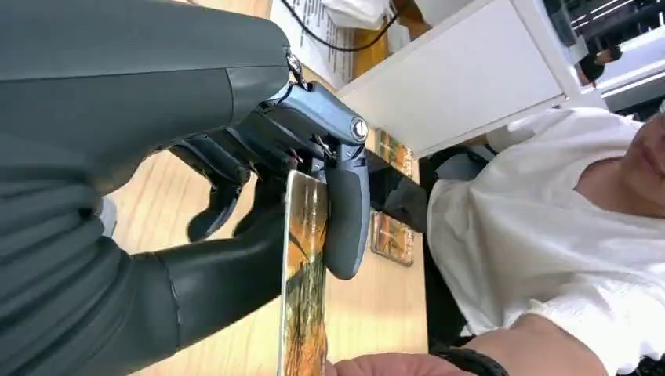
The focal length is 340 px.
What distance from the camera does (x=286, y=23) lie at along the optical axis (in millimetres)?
417

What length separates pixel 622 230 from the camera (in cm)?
47.4

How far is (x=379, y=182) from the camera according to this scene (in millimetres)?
445

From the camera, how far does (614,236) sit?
1.558ft

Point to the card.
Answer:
(303, 290)

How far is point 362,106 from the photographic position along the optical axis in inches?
17.95

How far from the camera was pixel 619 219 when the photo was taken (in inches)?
19.03
